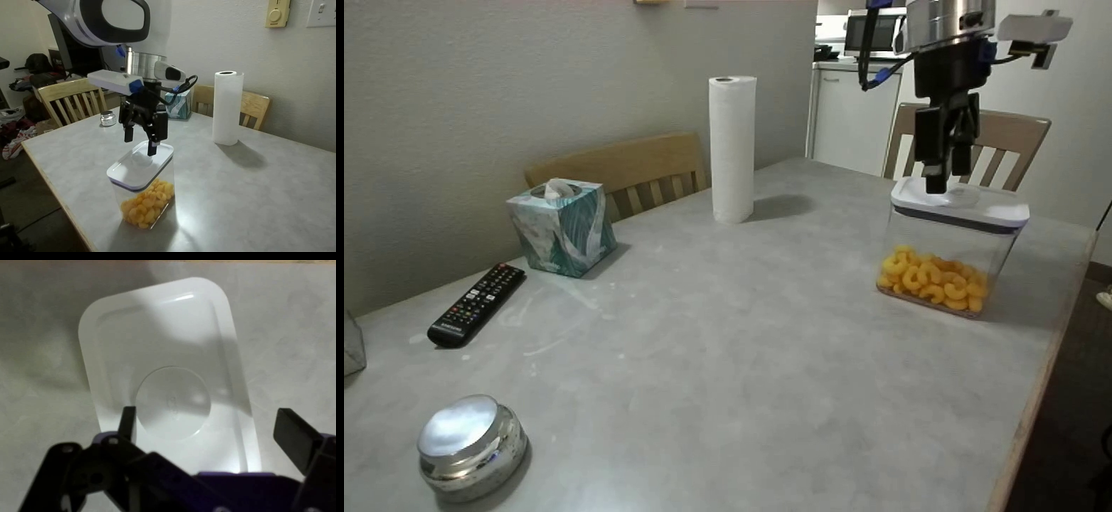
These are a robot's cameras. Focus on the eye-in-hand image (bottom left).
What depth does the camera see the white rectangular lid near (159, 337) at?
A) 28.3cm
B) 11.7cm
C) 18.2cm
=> C
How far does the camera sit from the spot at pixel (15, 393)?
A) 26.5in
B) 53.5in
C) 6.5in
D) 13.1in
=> D
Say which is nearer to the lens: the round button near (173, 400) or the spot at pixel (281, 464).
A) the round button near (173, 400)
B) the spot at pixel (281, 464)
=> A
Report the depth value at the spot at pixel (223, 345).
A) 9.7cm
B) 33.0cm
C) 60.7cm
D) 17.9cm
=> D
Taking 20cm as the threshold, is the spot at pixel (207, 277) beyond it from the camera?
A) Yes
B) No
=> A
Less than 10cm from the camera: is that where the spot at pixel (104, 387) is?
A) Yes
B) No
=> B
